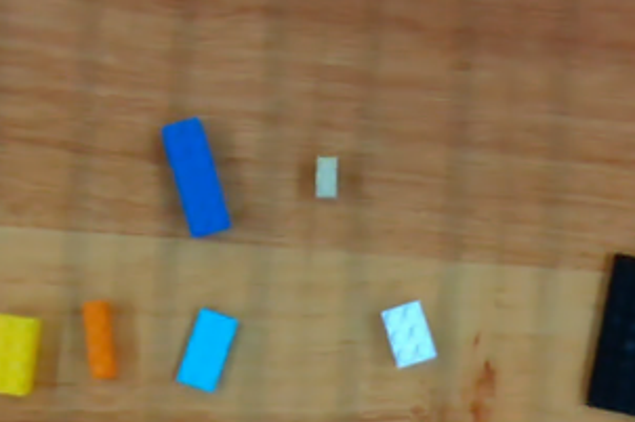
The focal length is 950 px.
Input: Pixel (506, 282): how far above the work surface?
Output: Its height is 0.0 cm.
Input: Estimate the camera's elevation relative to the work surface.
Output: The camera is at 39.8 cm.
